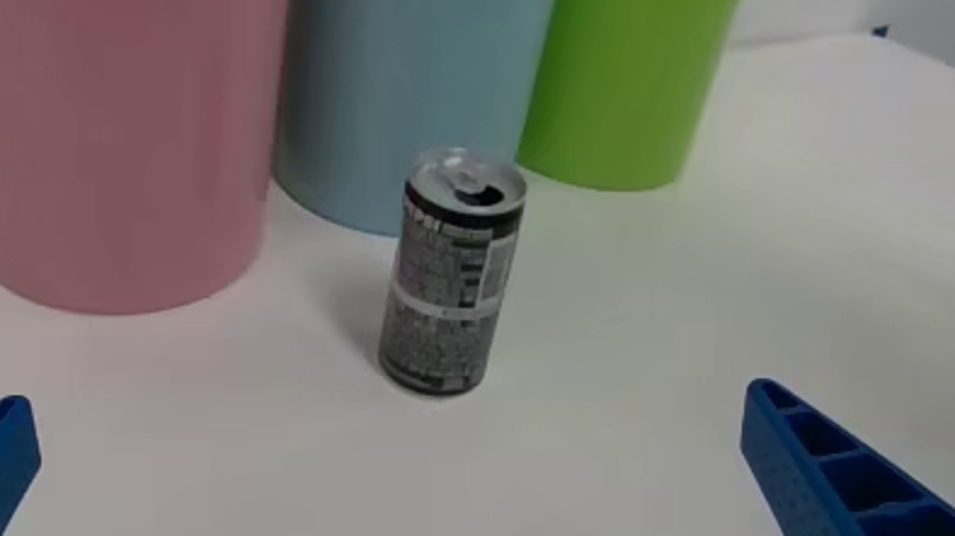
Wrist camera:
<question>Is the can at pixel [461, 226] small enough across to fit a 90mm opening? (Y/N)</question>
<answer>Y</answer>
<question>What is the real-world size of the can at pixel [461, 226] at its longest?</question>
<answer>My estimate is 11cm.</answer>
